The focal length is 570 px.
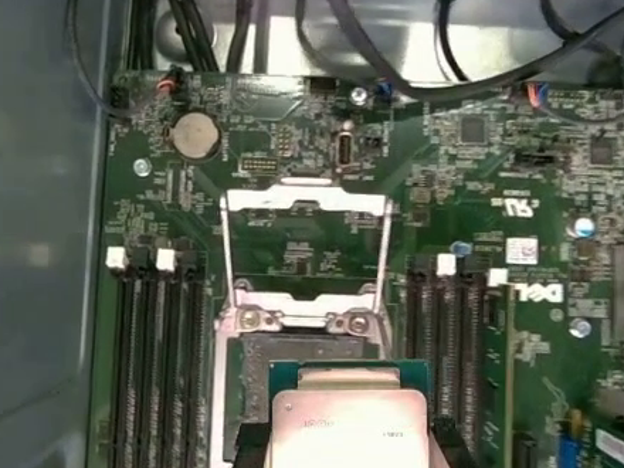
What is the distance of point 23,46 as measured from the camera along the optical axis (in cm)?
18.1

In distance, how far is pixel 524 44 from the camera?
265 mm

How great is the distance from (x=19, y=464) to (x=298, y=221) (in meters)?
0.137

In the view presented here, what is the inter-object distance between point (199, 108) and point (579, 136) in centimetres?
17.1

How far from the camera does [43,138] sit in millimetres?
197

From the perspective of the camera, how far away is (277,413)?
0.503 ft

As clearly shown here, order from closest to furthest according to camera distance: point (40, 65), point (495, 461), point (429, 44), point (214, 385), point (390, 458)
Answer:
point (390, 458) < point (40, 65) < point (495, 461) < point (214, 385) < point (429, 44)

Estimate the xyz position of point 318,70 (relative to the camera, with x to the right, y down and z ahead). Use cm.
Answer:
(0.3, -7.8, 26.4)

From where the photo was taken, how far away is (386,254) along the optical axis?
0.245m

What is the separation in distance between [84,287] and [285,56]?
5.45 inches

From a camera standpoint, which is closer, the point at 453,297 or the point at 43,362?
the point at 43,362

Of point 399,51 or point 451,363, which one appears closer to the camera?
point 451,363

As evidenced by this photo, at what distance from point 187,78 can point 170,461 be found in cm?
16.6

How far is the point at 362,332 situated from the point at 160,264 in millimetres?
88

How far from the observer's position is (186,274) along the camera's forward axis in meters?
0.239

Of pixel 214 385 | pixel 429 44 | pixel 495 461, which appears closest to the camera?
pixel 495 461

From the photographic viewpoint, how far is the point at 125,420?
241 mm

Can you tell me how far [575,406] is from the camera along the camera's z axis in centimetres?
24.4

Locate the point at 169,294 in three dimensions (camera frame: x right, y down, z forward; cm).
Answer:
(-6.1, 2.6, 24.3)

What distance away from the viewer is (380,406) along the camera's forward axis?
0.153 meters

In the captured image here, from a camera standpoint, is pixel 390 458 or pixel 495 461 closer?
pixel 390 458

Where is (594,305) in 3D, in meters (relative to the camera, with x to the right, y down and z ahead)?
(0.124, 0.031, 0.245)

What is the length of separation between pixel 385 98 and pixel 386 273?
0.076m
